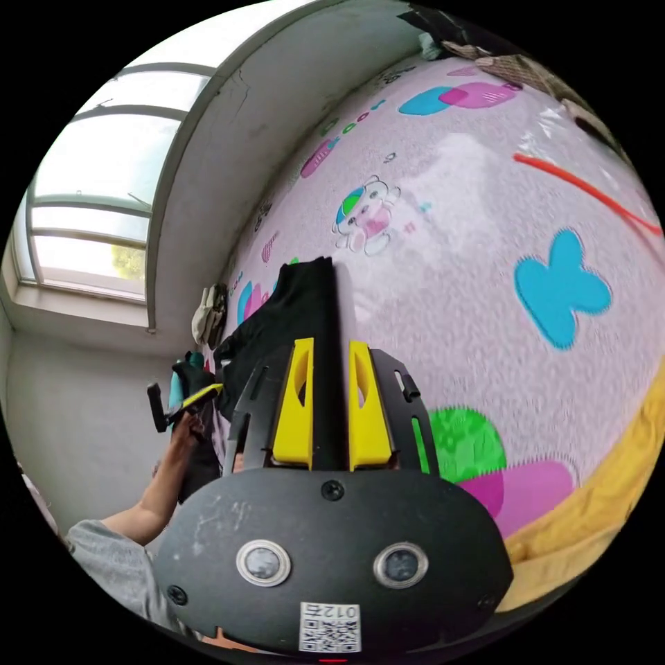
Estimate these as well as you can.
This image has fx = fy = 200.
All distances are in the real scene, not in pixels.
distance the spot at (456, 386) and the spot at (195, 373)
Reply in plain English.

The spot at (456, 386) and the spot at (195, 373) sit about 1061mm from each other.

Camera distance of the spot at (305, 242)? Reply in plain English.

The camera's distance to the spot at (305, 242) comes out to 390mm.

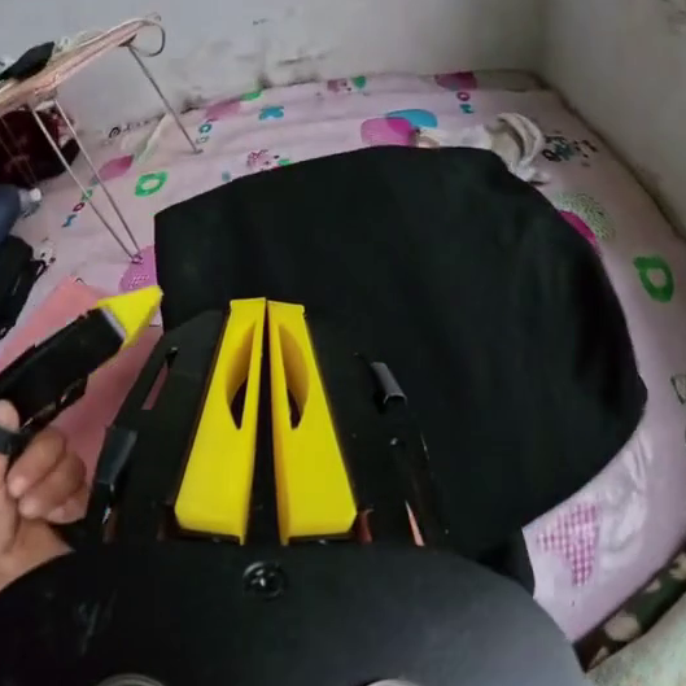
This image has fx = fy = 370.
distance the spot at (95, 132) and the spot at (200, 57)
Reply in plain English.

The spot at (95, 132) and the spot at (200, 57) sit about 585mm from each other.

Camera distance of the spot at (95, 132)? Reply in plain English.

The camera's distance to the spot at (95, 132) comes out to 1114mm.

